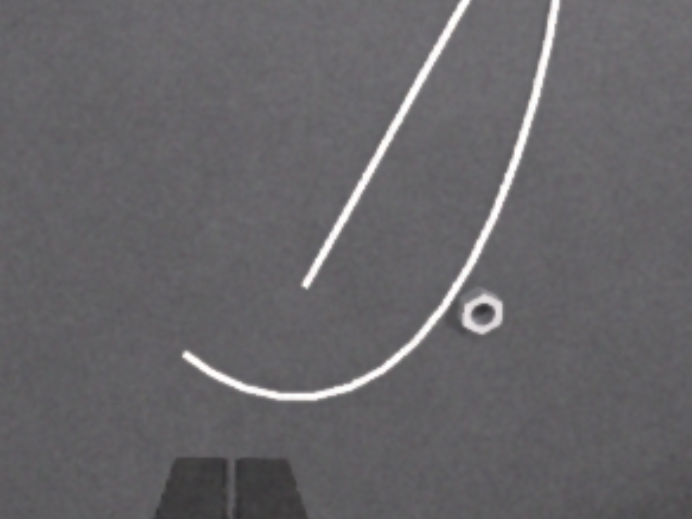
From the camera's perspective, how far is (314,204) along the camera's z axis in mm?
379

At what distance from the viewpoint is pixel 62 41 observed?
13.11 inches

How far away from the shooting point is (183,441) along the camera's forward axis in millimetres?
415

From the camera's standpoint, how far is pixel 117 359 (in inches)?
15.42

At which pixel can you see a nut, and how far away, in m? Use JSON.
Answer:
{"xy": [487, 318], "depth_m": 0.409}
